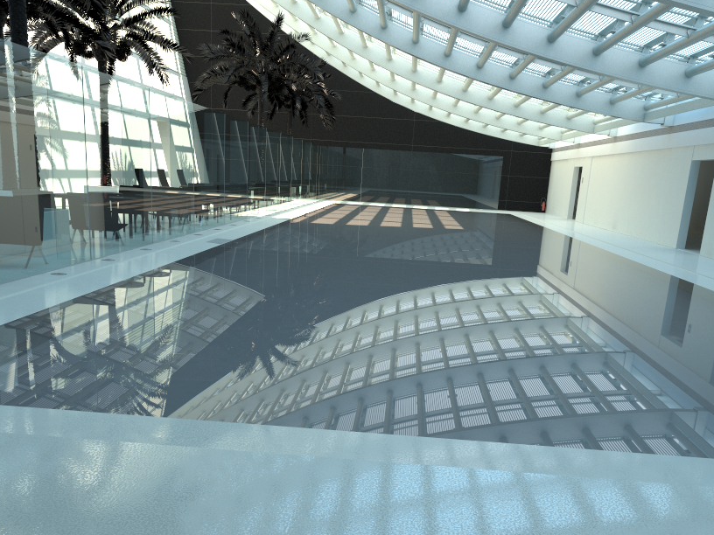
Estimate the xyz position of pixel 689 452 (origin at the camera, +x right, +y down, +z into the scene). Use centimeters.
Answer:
(202, 111, 451)

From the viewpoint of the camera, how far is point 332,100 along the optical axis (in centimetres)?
4154

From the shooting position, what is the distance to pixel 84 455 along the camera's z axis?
3.80m

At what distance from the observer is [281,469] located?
12.3 feet

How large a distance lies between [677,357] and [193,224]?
39.3 feet

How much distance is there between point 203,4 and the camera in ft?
136

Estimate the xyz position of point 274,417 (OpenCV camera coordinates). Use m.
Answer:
(-0.52, 0.94, 4.73)

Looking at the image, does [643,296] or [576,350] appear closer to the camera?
[576,350]

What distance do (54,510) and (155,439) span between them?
1030 mm

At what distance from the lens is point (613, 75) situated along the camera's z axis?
54.4 feet

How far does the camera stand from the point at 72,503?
10.6 ft

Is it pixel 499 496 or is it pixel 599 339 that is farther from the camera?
pixel 599 339

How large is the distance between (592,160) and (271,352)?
27939 mm

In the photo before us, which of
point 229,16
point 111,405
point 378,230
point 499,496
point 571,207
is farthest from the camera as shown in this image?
point 229,16

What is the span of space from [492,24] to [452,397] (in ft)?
41.9

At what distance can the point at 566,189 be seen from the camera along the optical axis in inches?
1434

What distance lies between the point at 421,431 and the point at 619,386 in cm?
218

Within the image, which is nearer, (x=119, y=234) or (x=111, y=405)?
(x=111, y=405)

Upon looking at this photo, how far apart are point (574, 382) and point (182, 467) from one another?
3.52 metres

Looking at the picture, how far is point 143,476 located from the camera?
11.7ft

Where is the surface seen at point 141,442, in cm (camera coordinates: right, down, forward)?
(-118, 95, 408)

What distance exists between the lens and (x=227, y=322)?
303 inches

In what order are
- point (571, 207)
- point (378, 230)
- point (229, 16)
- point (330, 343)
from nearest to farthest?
point (330, 343), point (378, 230), point (571, 207), point (229, 16)
